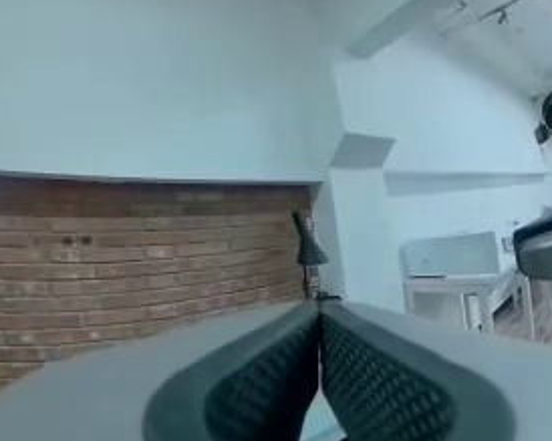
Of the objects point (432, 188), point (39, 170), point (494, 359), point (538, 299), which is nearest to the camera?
point (494, 359)

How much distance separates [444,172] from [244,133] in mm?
1669

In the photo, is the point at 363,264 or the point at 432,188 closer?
the point at 363,264

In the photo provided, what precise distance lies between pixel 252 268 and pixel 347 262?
46.5 centimetres

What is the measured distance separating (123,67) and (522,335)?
3.44m

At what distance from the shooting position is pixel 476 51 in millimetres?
2911

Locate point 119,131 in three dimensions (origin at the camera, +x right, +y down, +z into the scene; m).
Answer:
(-0.612, -0.319, 1.103)

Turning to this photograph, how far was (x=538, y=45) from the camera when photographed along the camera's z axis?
268.6 cm

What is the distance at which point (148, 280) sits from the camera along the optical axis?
1250mm

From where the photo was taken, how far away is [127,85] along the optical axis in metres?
1.12

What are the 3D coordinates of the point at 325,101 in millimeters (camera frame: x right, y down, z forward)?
(250, -614, 1483)

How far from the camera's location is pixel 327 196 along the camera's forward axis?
156.1 cm

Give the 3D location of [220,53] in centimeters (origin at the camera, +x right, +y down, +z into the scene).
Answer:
(-29.0, -79.4, 133.2)

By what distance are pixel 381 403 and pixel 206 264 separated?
1346 millimetres

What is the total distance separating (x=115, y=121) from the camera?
1.10 metres

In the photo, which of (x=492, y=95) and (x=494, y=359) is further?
(x=492, y=95)

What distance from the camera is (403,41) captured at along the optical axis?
2182mm

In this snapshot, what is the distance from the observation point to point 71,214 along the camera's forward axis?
1125mm

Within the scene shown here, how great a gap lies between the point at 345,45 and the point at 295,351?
175.2 cm

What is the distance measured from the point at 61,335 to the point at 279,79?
1.50 meters

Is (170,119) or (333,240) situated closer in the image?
(170,119)

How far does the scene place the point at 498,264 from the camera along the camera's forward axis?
147.3cm

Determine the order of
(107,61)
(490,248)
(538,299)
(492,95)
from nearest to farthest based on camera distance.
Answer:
(107,61), (490,248), (538,299), (492,95)
